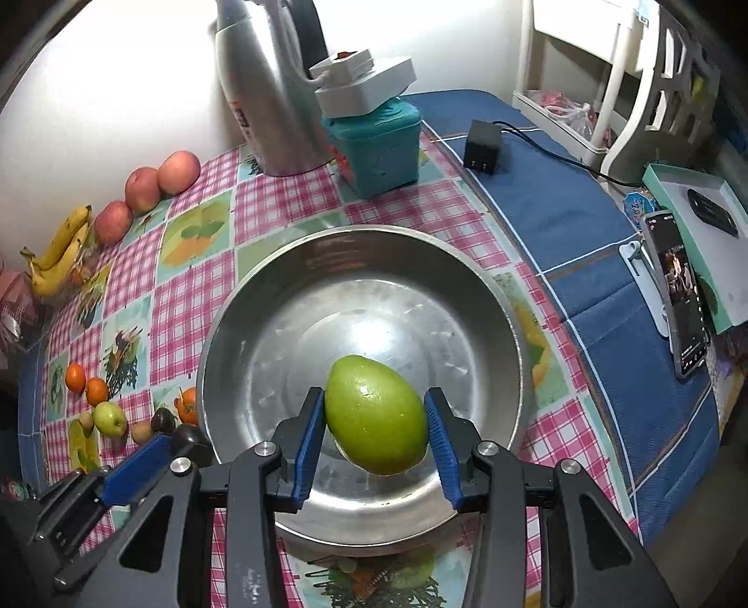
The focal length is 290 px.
Rebuilding this photo as paper cutout layers, should the charger be placed in front of the green fruit at pixel (375,414)?
Answer: No.
Judging sizes from this photo as if everything were the same distance away, would you underestimate or overestimate the size of the charger relative to the green fruit at pixel (375,414)?
Answer: Underestimate.
